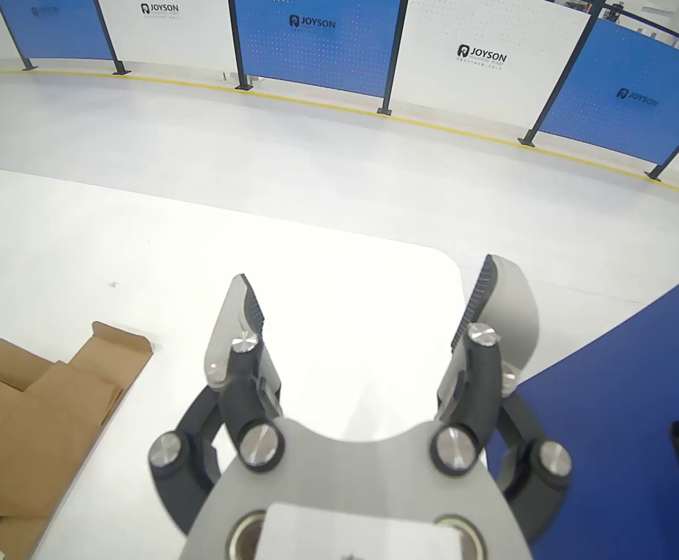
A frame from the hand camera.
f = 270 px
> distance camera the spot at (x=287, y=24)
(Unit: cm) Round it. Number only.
220
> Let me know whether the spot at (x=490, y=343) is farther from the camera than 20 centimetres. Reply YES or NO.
NO
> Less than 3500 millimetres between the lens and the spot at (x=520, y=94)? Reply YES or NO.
YES
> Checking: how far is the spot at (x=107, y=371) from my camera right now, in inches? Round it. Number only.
11
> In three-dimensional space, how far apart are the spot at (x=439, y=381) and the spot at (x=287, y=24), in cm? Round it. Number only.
315
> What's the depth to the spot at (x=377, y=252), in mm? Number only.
421
